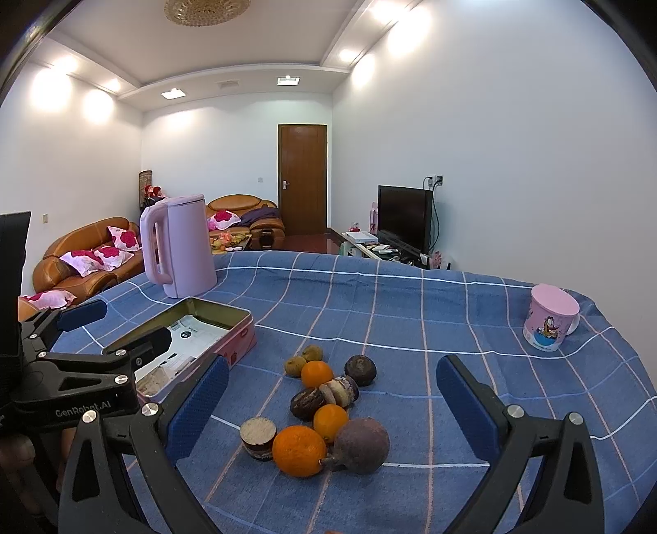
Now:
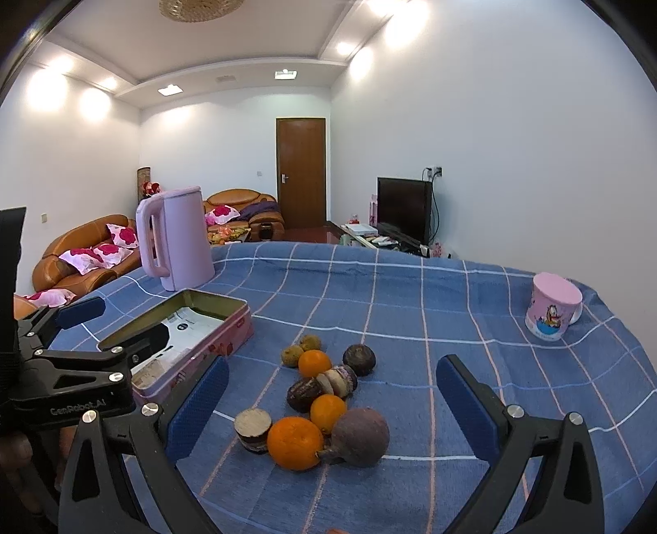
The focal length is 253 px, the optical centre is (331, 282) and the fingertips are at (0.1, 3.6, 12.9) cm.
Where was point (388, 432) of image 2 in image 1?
[388, 441]
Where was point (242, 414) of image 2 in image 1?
[247, 423]
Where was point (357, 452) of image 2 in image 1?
[358, 460]
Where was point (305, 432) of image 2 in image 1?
[308, 441]
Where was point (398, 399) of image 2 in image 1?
[398, 408]
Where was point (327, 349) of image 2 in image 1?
[329, 359]
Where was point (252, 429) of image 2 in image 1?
[257, 438]
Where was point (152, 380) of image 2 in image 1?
[156, 388]
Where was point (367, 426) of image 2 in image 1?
[367, 435]
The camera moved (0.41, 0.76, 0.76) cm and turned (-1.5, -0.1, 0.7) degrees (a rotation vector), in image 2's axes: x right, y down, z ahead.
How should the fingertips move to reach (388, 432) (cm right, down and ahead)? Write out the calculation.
Match in image 1: (388, 441)
Lens distortion: too large to triangulate
Depth by eye ≈ 16.5 cm
Right of the camera ≈ 4.3 cm
Down from the camera ≈ 11.4 cm
Offset = (right, down, depth) − fingertips = (4.3, 11.4, 16.5) − (0.1, 3.6, 12.9) = (4.2, 7.8, 3.6) cm
Between the fingers? no
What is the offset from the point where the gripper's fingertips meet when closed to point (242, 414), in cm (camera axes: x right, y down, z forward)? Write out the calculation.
Match in image 1: (247, 423)
Lens distortion: too large to triangulate
Depth by eye ≈ 19.0 cm
Right of the camera ≈ -7.8 cm
Down from the camera ≈ 11.5 cm
Offset = (right, down, depth) − fingertips = (-7.8, 11.5, 19.0) − (0.1, 3.6, 12.9) = (-7.9, 7.9, 6.1) cm
Between the fingers? no
